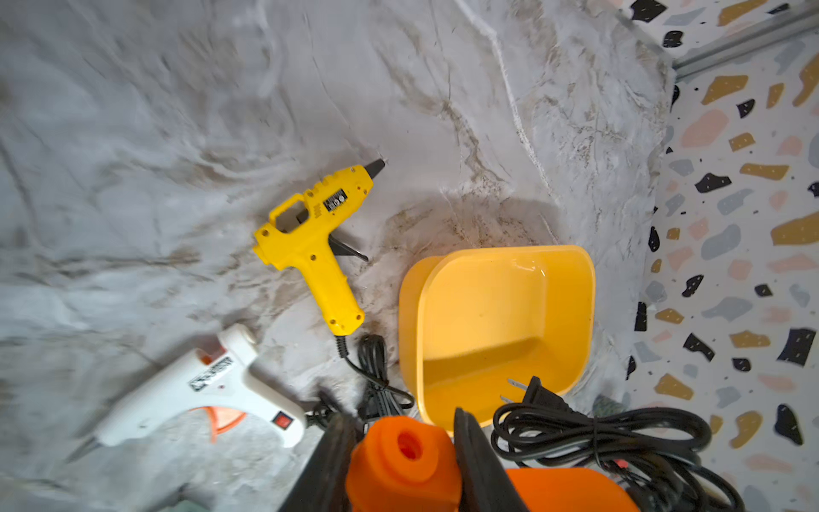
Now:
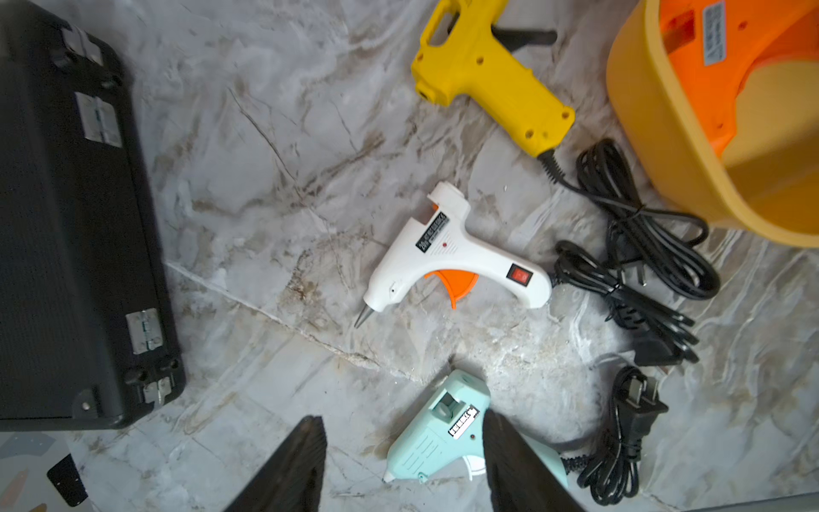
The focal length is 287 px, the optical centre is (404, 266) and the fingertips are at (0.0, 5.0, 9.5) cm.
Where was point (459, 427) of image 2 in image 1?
out of view
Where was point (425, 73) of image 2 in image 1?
[265, 248]
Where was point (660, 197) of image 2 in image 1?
[399, 374]
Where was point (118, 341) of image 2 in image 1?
out of view
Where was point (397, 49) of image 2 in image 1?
[248, 192]
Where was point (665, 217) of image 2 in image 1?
[397, 394]
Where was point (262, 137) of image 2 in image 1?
[10, 173]
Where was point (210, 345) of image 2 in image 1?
out of view
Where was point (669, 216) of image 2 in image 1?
[399, 394]
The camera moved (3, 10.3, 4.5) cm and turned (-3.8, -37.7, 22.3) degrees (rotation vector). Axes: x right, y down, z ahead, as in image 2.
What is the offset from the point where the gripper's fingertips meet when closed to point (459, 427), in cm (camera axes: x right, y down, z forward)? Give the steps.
In image 1: out of view, so can't triangulate
Depth: about 22.3 cm
Right of the camera: about 4.3 cm
Down from the camera: about 11.7 cm
From the fingertips = (right, down, depth) - fingertips = (4.3, 11.7, 22.3) - (0.0, 5.0, 9.5) = (4.3, 6.7, 12.8) cm
Would closing now pinch that exact spot? no
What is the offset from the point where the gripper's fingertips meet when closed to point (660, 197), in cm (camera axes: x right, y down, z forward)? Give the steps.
In image 1: (399, 374)
Lens distortion: small, but non-square pixels can throw off triangulation
Depth: about 19.9 cm
Right of the camera: about 17.8 cm
Down from the camera: about -4.5 cm
From the fingertips = (right, down, depth) - fingertips = (17.8, -4.5, 19.9) - (0.0, 5.0, 9.5) = (17.8, -9.5, 10.4) cm
Would closing now pinch that exact spot? no
